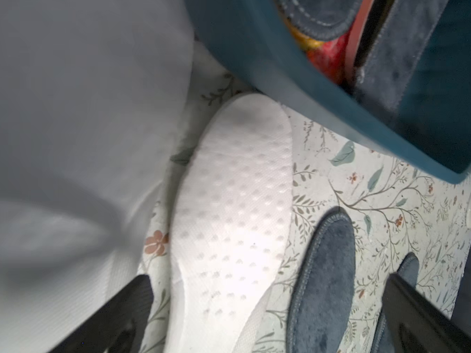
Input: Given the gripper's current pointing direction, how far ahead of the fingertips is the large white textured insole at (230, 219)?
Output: 0.048 m.
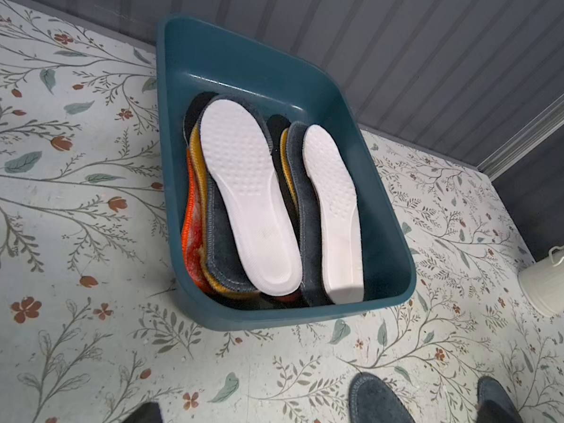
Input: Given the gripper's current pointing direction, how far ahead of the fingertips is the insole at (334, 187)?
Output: 0.300 m.
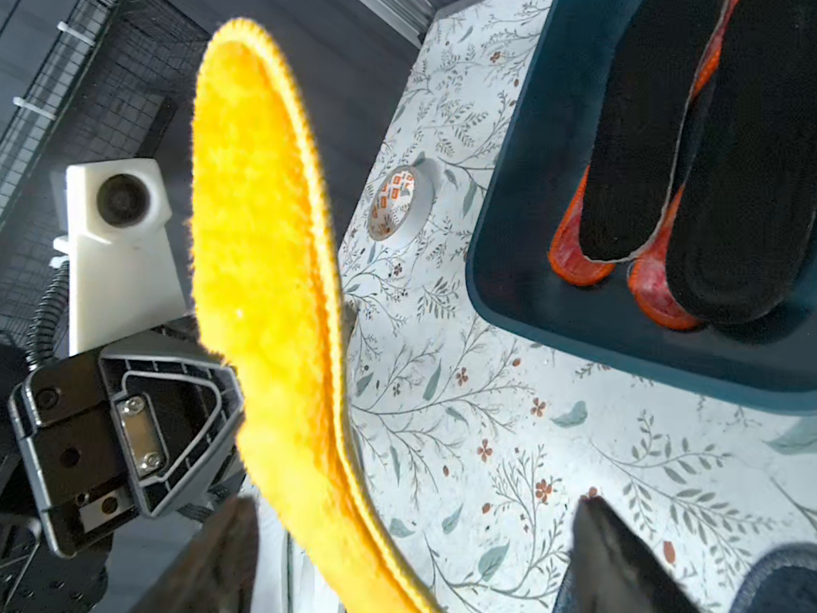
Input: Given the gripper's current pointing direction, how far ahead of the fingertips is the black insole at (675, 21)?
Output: 0.326 m.
